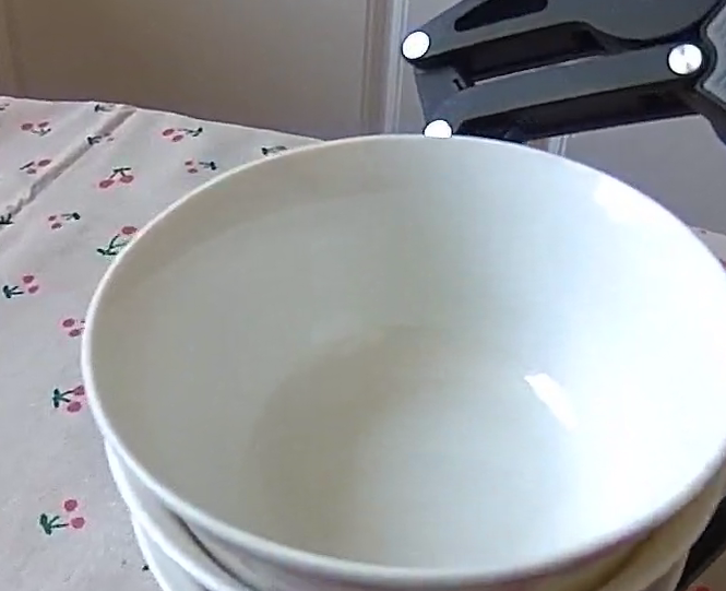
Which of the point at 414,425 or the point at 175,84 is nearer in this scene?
the point at 414,425

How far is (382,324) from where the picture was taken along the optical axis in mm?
170

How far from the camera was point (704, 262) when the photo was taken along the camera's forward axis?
132 mm

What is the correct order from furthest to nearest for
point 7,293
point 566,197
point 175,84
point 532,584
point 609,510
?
point 175,84
point 7,293
point 566,197
point 609,510
point 532,584

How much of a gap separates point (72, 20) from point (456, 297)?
75.9 cm

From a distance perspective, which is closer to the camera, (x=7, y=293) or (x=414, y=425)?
(x=414, y=425)

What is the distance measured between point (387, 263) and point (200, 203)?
4.1 centimetres

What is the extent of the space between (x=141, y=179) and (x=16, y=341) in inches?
3.83

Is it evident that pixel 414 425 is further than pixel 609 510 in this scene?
Yes

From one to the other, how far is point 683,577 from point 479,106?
114mm

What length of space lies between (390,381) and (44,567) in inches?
3.98

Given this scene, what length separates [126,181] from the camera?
322mm

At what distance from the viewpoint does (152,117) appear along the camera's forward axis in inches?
14.42

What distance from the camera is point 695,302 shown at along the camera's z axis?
0.433 feet

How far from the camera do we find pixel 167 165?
33.1 centimetres

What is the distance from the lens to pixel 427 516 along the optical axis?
0.479 ft

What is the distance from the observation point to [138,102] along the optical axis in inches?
32.81

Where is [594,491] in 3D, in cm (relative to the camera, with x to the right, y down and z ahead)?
(4.3, 3.5, 14.2)

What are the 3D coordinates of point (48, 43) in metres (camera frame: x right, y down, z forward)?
(-0.338, -0.284, 0.813)

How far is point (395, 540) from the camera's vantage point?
14.3 centimetres

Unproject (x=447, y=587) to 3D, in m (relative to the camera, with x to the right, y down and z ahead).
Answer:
(0.010, 0.033, 0.088)

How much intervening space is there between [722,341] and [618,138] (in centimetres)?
60.5

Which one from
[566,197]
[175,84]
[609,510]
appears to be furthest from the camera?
[175,84]
